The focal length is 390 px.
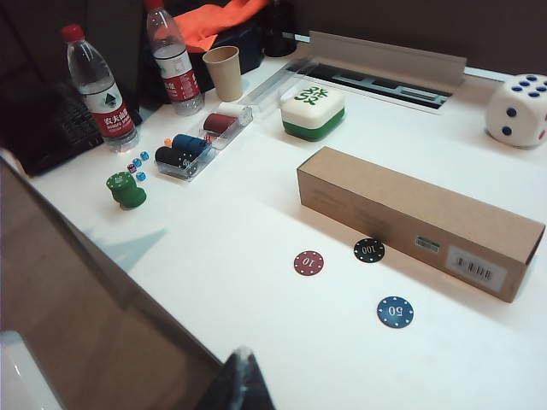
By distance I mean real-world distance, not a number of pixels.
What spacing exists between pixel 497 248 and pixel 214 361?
0.324 metres

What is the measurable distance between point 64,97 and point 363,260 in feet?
2.707

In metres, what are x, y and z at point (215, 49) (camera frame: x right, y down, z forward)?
(-0.131, -0.323, 0.814)

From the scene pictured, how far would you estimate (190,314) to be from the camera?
0.473 meters

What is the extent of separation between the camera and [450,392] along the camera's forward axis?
14.43 inches

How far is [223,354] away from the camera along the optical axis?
0.429m

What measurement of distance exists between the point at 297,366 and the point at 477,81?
63.6 centimetres

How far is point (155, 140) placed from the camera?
77.1cm

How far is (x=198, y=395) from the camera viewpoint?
110.9 centimetres

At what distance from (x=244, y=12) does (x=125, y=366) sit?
3.516ft

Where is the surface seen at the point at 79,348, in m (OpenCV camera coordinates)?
(-0.652, 0.474, 1.283)

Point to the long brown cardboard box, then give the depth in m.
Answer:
(416,217), 0.441 m

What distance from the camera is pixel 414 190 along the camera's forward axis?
1.550 ft

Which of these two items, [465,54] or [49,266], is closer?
[465,54]

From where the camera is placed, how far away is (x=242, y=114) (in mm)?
737

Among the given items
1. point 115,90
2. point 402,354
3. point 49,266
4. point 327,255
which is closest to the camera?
point 402,354

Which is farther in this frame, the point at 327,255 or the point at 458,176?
the point at 458,176

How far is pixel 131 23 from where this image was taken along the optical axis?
76.3 cm
